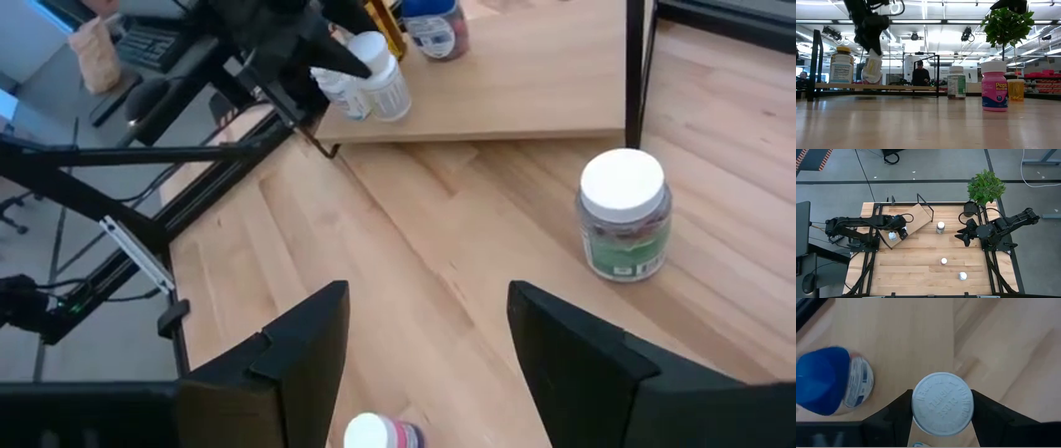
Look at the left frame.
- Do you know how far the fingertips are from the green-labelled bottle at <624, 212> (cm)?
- roughly 21.0 centimetres
